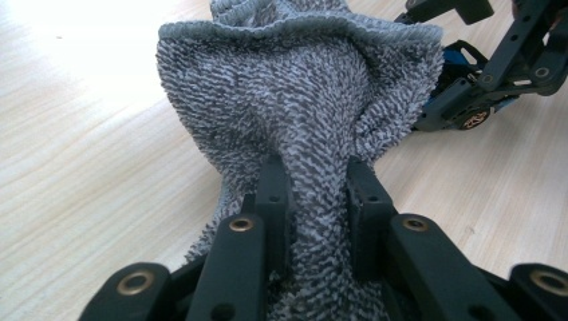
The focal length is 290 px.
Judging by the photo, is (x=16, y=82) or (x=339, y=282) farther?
(x=16, y=82)

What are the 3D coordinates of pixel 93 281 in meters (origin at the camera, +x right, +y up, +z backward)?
(-0.092, -0.058, -0.139)

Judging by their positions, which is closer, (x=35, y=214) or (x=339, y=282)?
(x=339, y=282)

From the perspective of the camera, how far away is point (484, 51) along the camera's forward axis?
28.4cm

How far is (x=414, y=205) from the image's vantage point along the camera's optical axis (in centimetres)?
17.9

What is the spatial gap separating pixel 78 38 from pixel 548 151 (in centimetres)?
37.3

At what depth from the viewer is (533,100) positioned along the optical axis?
0.815 ft

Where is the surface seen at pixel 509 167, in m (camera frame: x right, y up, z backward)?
(0.160, -0.005, -0.204)

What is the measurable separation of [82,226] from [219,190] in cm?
7.3

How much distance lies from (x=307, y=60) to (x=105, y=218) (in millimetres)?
135

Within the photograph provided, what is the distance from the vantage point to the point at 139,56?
0.740 ft

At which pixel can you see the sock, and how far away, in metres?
(302, 134), 0.091 metres

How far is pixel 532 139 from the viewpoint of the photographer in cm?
22.1

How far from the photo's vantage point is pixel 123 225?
155mm

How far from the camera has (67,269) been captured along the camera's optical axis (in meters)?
0.14

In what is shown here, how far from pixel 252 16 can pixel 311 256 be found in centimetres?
11.6

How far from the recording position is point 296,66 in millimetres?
100
